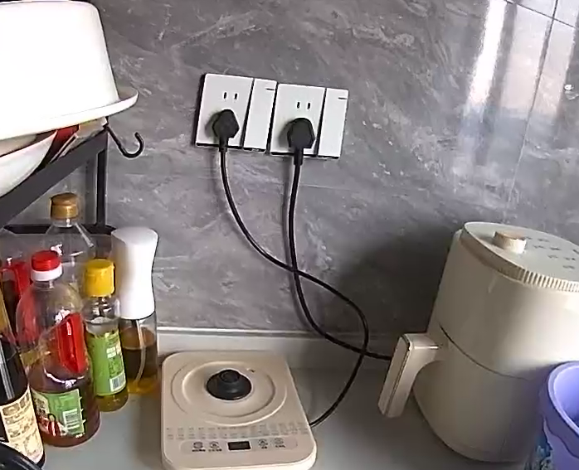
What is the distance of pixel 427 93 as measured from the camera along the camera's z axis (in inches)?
24.61

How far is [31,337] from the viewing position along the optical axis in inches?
18.55

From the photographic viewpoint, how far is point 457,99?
63.0 centimetres

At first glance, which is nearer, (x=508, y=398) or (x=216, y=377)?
(x=508, y=398)

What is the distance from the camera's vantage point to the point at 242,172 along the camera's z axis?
63.2cm

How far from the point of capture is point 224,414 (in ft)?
1.83

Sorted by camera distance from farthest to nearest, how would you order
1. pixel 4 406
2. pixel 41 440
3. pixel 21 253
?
pixel 21 253, pixel 41 440, pixel 4 406

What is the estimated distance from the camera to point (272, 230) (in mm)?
663

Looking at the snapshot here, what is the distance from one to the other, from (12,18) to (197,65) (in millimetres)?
363

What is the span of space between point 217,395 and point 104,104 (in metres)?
0.40

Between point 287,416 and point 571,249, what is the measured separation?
0.42m

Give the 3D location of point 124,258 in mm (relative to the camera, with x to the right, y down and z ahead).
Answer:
(-189, 20, 568)

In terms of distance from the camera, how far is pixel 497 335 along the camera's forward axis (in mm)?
502

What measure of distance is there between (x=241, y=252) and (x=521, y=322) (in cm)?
35.8

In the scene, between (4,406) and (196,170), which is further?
(196,170)

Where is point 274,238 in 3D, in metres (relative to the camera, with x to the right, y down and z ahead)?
(-0.019, 0.004, 0.666)

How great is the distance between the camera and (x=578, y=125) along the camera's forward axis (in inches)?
25.89

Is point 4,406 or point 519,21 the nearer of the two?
point 4,406

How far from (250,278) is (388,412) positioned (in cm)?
25.2

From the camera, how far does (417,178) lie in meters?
0.66

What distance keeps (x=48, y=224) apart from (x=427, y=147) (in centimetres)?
49.5

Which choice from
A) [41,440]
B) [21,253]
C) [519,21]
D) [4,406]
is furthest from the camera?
[519,21]

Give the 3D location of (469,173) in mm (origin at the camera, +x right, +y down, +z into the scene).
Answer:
(241, -90, 666)
